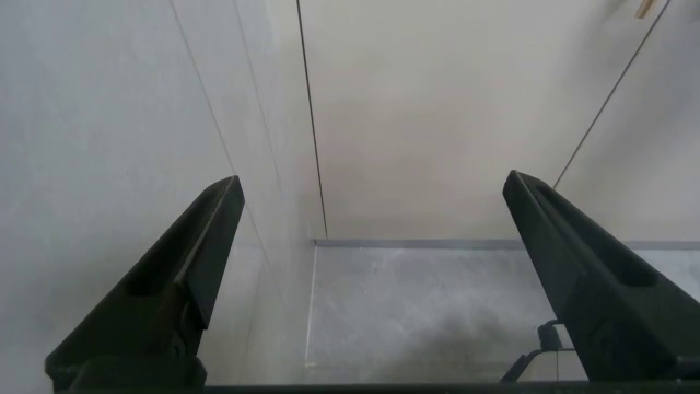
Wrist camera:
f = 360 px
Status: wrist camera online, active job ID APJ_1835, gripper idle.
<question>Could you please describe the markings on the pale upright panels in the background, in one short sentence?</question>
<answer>The pale panels are plain, with thin dark seam lines running between them.</answer>
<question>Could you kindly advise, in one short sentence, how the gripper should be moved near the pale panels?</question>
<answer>Move the gripper slowly and keep its fingers clear of the panels to avoid scratching them.</answer>
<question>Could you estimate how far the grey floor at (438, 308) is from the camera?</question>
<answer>0.74 metres</answer>
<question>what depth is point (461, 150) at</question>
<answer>0.54 metres</answer>
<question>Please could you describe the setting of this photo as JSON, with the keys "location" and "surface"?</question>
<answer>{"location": "indoors, facing pale panels", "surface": "smooth grey"}</answer>
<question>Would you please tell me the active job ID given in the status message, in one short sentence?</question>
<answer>The active job ID is APJ_1835.</answer>
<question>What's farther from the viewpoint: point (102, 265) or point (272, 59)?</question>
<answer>point (272, 59)</answer>
